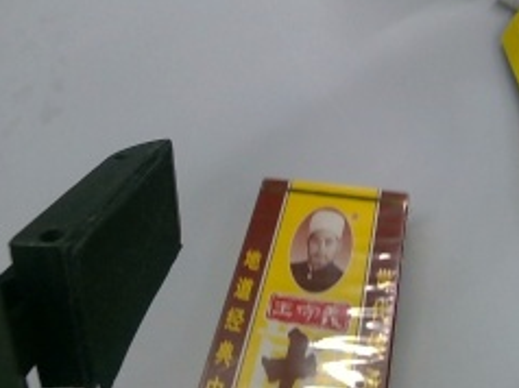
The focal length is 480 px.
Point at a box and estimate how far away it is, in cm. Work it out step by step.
Location: (317, 293)
Opposite edges: (230, 286), (395, 303)
Size in pixels = √((395 - 230)² + (303 - 286)²) = 166 px
Actual size ≈ 5.7 cm
Depth = focal length × actual size / size in pixels = 480 × 5.7 / 166 = 16.5 cm
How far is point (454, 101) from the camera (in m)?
0.234
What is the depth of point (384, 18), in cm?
27.7
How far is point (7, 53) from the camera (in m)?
0.298
